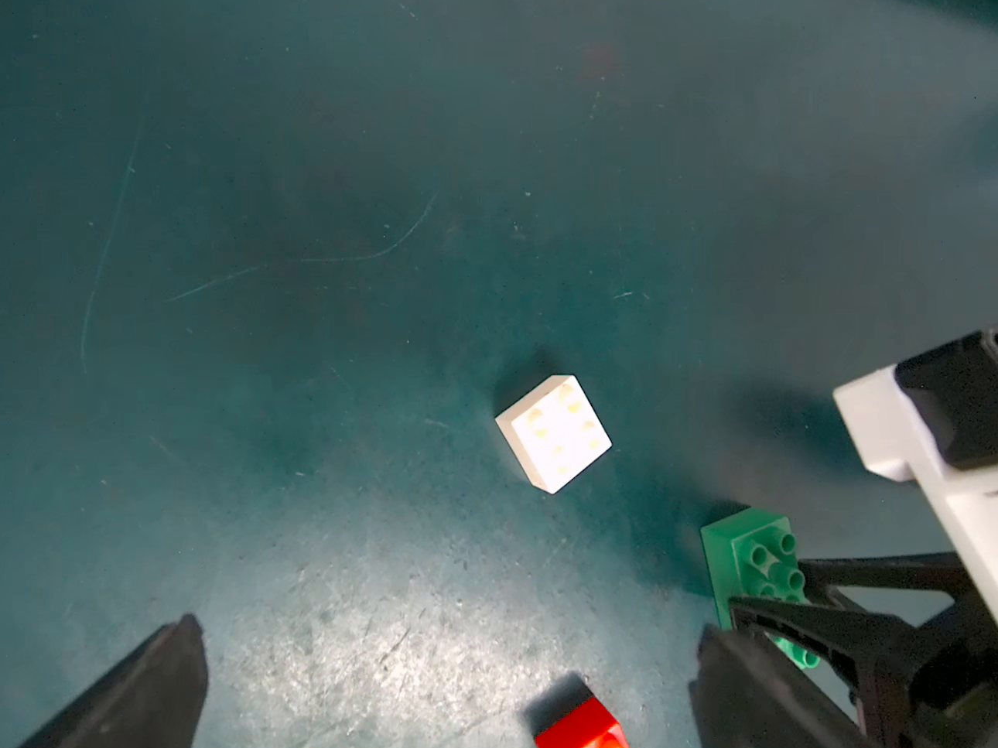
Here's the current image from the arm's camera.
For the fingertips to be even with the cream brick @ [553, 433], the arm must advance 10 cm.
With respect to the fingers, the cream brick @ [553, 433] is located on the right.
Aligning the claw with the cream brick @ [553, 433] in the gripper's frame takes 4 cm to the right and 2 cm down.
